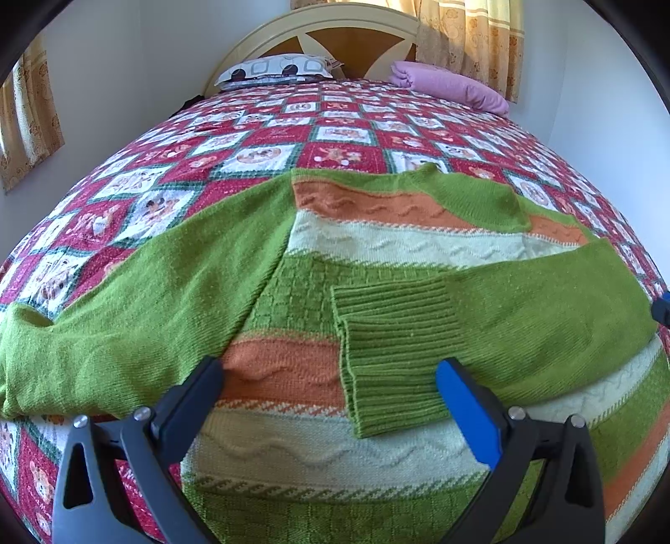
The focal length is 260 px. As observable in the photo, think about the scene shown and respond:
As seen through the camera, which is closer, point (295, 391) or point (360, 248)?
point (295, 391)

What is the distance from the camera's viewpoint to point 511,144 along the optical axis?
17.97 inches

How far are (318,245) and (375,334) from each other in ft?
0.224

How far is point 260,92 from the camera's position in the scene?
0.766m

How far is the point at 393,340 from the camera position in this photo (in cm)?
11.7

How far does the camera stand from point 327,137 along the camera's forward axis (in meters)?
0.315

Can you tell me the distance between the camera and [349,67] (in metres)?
1.113

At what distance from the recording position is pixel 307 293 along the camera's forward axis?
134mm

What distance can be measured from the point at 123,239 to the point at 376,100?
0.727 meters

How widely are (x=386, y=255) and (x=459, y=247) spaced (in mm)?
57

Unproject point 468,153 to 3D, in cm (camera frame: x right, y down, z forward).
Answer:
(22.9, -21.3, 33.1)

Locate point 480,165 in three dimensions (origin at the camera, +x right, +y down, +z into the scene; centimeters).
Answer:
(22.7, -17.8, 30.1)

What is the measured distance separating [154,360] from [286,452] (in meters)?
0.076

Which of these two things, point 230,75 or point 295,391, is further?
point 230,75

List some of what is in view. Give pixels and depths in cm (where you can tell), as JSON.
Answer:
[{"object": "patterned pillow", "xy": [276, 70], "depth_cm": 90.3}, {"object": "ribbed cuff", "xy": [389, 356], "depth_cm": 11.2}, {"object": "pink pillow", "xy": [452, 85], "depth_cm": 77.4}, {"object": "striped knitted sweater", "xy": [377, 247], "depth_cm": 16.1}, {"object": "quilt", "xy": [335, 125], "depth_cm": 36.7}, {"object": "curved headboard", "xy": [335, 25]}]

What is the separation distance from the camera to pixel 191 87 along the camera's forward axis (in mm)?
1146

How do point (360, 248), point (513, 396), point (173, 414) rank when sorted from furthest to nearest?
point (360, 248) > point (513, 396) > point (173, 414)

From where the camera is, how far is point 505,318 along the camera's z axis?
4.92 inches
